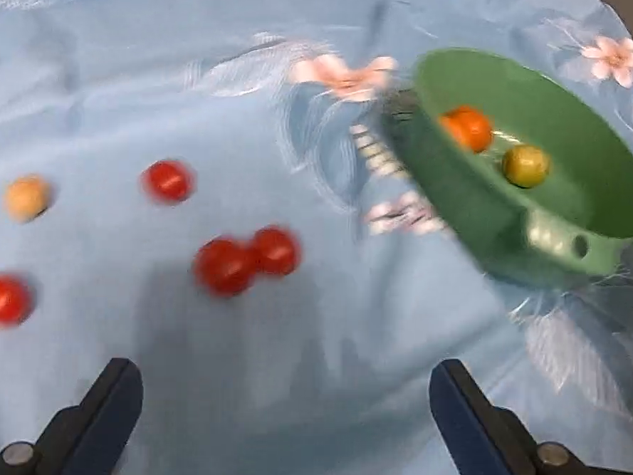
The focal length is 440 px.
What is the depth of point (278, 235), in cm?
23.4
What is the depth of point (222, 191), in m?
0.274
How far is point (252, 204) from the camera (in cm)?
27.2
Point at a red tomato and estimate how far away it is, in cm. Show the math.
Location: (275, 248)
Edges: (268, 227), (285, 275)
Apparent size = √((285 - 268)² + (275 - 227)²) = 51 px
Actual size ≈ 2.7 cm
Distance = focal length × actual size / apparent size = 440 × 2.7 / 51 = 23.3 cm
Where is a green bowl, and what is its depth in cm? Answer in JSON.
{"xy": [560, 232], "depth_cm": 19.7}
